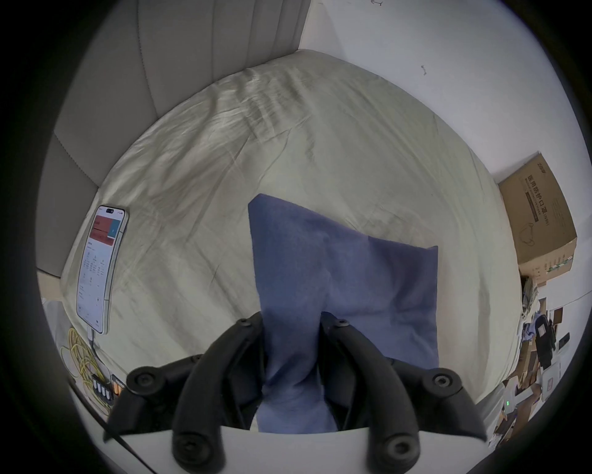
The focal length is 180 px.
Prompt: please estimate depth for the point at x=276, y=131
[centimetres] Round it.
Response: Roughly 24 centimetres from the viewpoint.

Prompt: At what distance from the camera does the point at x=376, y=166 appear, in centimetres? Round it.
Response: I'd say 26 centimetres.

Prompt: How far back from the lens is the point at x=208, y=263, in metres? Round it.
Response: Estimated at 0.16 metres.

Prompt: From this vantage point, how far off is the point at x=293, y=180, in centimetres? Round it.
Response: The point at x=293, y=180 sits about 21 centimetres away.

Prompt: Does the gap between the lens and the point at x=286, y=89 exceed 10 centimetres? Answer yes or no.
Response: Yes

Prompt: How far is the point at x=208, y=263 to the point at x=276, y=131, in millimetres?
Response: Roughly 213 millimetres.

